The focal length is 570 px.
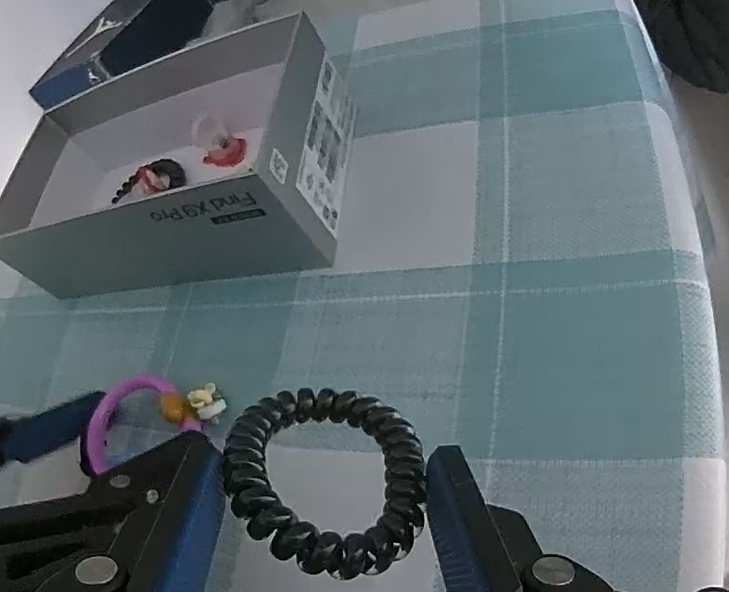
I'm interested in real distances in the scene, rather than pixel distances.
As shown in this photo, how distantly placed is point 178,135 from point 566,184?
216 mm

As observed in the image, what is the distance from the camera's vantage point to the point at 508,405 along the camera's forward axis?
0.182 metres

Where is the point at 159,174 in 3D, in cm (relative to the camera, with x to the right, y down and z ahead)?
(-11.8, -7.1, 31.2)

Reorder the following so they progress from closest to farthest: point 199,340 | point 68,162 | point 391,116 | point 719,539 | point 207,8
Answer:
point 719,539, point 199,340, point 391,116, point 68,162, point 207,8

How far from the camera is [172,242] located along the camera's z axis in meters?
0.233

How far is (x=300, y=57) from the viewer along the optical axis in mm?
224

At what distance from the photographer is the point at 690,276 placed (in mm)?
176

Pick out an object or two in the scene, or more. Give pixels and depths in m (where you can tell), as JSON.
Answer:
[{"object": "grey cardboard box", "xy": [165, 241], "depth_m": 0.232}, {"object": "black spiral coil hair tie", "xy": [394, 456]}]

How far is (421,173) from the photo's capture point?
0.800 feet

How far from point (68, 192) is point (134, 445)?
0.173m

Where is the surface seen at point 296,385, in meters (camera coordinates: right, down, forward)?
(-0.026, 0.034, 0.218)

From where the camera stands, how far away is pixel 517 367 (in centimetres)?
18.7

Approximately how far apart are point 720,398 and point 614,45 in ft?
0.566

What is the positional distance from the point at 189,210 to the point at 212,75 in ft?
0.331

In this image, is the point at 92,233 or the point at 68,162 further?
the point at 68,162

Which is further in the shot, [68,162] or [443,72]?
[68,162]

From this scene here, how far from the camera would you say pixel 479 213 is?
222mm

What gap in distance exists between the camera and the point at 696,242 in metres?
0.181
